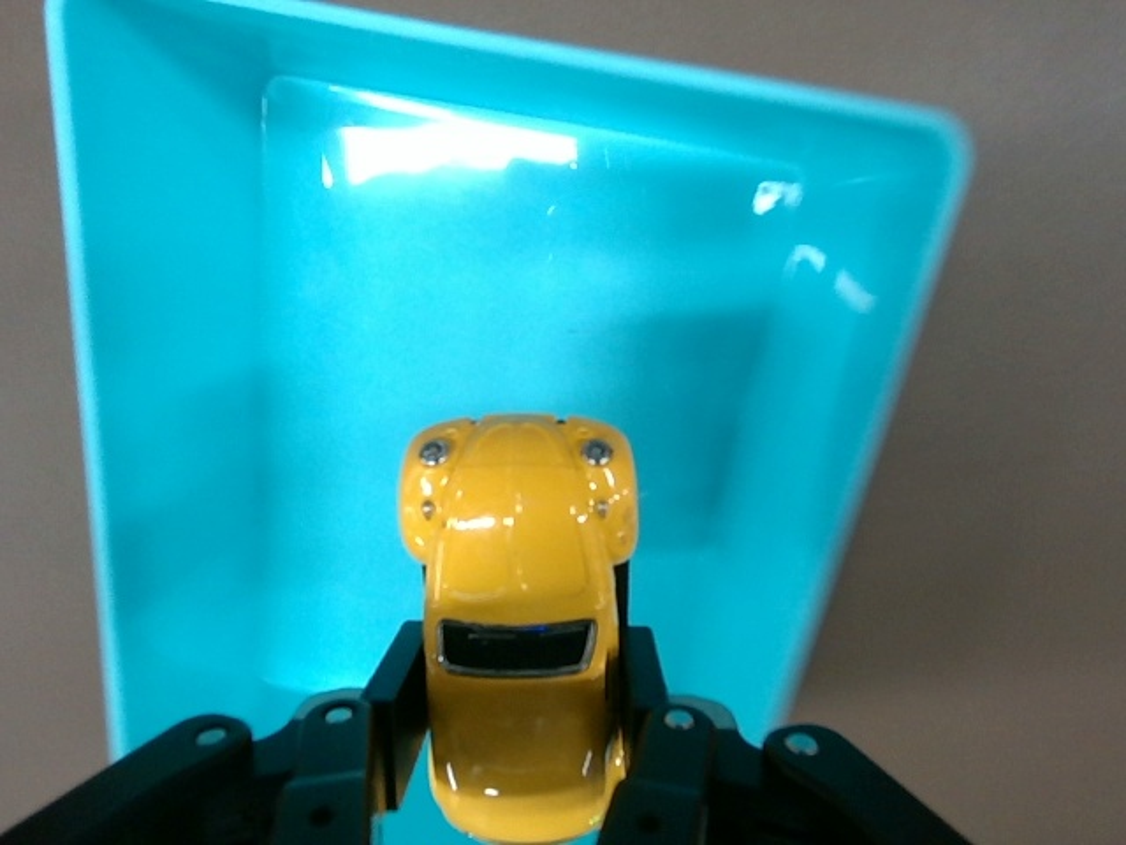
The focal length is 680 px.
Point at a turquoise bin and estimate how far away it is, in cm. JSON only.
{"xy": [358, 229], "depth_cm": 28.4}
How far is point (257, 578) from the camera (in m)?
0.334
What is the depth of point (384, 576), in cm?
33.9
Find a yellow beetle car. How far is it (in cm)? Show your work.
Pixel: (518, 502)
Endpoints: (424, 629), (618, 629)
Size in the image = 618 - 424 = 194 px
True size ≈ 3.8 cm
Depth = focal length * true size / size in the image = 680 * 3.8 / 194 = 13.3 cm
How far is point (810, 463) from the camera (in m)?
0.258
